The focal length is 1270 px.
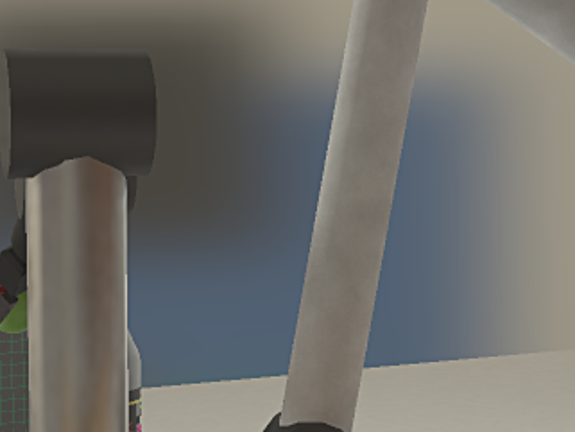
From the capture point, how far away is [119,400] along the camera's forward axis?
39.43 inches

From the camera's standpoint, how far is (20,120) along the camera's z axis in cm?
93.0

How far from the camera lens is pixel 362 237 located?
44.33 inches

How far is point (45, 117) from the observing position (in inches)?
36.81

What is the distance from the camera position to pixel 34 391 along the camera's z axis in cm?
99.3

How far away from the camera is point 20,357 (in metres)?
1.969

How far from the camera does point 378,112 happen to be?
1121 mm

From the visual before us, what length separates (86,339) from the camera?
3.199 ft

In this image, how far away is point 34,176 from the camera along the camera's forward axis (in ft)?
3.182

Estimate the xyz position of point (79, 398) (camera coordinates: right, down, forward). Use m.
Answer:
(-0.161, 0.142, 0.979)
